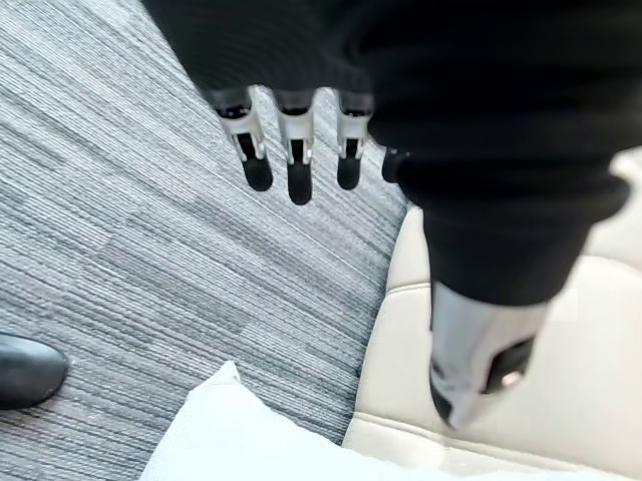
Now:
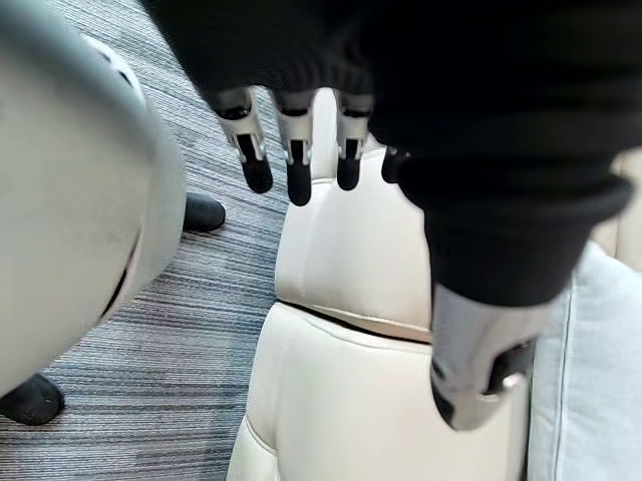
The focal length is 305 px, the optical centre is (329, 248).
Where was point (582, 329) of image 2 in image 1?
out of view
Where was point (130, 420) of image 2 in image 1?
out of view
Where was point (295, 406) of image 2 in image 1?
out of view
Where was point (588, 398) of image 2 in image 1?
out of view
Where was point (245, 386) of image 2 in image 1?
out of view
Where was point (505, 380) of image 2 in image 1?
on the gripper
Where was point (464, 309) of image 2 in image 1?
on the gripper
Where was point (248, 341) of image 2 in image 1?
out of view
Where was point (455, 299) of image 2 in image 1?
on the gripper
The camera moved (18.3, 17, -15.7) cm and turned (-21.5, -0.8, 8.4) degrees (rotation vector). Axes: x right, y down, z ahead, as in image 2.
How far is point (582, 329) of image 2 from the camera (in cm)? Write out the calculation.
Match in image 1: out of view, so can't triangulate
Estimated depth ~ 36.0 cm
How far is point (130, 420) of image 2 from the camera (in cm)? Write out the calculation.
Match in image 1: out of view, so can't triangulate
Estimated depth ~ 51.8 cm
